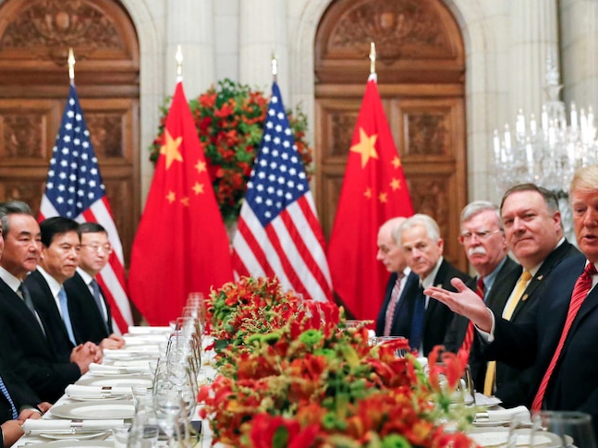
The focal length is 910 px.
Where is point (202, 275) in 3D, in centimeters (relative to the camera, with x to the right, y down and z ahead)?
(-81, 43, 759)

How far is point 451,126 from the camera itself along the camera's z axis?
8987mm

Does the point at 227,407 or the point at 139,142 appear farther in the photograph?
the point at 139,142

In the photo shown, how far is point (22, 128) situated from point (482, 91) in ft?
14.5

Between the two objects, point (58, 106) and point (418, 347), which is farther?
point (58, 106)

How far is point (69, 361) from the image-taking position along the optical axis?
194 inches

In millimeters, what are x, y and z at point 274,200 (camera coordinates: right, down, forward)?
(-210, -194, 7619)

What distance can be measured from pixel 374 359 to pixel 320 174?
23.5ft

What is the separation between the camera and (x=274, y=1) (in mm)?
8358

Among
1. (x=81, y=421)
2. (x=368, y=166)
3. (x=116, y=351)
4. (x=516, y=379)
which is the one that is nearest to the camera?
(x=81, y=421)

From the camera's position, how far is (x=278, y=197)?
25.1 feet

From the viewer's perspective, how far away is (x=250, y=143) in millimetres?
7735

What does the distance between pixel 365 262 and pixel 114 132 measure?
108 inches

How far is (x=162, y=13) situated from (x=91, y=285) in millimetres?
3092

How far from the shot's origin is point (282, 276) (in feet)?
24.5

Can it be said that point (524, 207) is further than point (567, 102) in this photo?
No

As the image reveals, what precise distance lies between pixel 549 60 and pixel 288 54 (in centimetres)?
235

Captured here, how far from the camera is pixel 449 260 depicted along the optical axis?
884 cm

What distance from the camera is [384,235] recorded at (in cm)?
663

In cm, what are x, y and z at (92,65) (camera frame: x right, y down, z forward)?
(-197, -152, 859)

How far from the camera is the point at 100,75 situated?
857 cm

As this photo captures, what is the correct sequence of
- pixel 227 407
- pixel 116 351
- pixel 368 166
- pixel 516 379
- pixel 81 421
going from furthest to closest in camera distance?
1. pixel 368 166
2. pixel 116 351
3. pixel 516 379
4. pixel 81 421
5. pixel 227 407

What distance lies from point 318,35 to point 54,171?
2882mm
